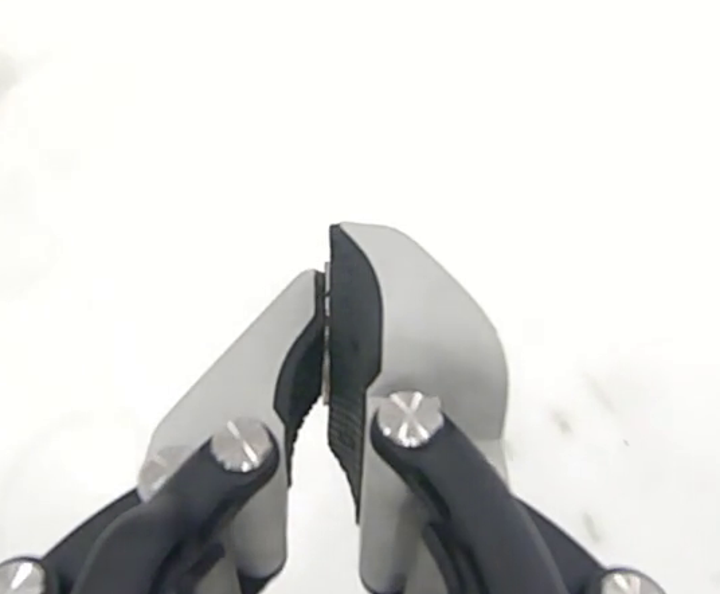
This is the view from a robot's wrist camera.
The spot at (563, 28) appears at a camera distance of 224 mm.
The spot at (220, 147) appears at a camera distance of 239 mm.
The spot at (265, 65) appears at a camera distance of 247 mm.
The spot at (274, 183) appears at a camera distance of 228 mm.
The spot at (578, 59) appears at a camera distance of 219 mm.
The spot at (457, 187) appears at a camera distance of 213 mm.
